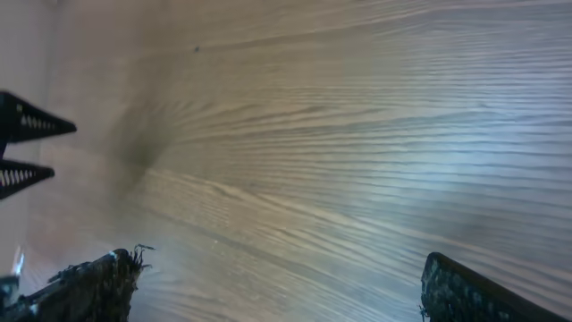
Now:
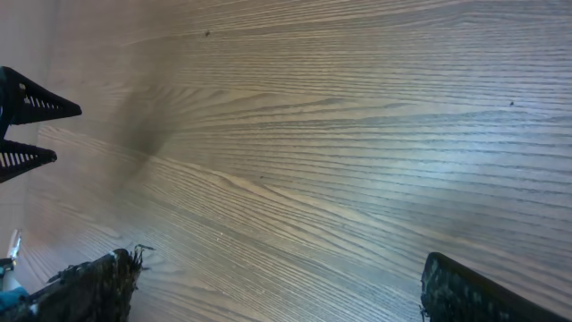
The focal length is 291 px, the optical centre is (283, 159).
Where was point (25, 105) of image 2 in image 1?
[22, 125]
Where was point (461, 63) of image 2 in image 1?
[433, 68]
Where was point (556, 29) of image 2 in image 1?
[517, 34]
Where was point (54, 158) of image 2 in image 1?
[52, 174]
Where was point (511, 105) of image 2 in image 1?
[481, 106]
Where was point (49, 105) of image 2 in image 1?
[45, 123]
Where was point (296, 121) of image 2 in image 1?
[282, 129]
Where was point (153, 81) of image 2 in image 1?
[147, 97]
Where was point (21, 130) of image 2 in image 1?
[21, 148]
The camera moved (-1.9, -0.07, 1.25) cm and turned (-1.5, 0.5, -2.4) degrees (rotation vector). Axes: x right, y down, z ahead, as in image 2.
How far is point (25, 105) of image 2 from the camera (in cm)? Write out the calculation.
Match in image 1: (22, 125)
Lens distortion: small
With the camera's turn undone = (22, 125) rotated by (1.5, -0.5, 2.4) degrees = (18, 106)
Parallax in x = 18 - 25 = -7 px, too small to triangulate
Depth ≈ 30.3 cm
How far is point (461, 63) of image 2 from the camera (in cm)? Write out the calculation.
Match in image 1: (433, 68)
Lens distortion: small
With the camera's turn undone = (433, 68) rotated by (1.5, -0.5, 2.4) degrees = (435, 66)
Parallax in x = 435 - 461 = -26 px
Pixels from centre = 435 - 283 = 152 px
Depth = (focal length × move right - pixels from centre × move ahead) / parallax = (291 × (-1.9) - 152 × 1.25) / (-26) = (-552.9 - 190) / (-26) = -742.9 / (-26) = 28.6 cm
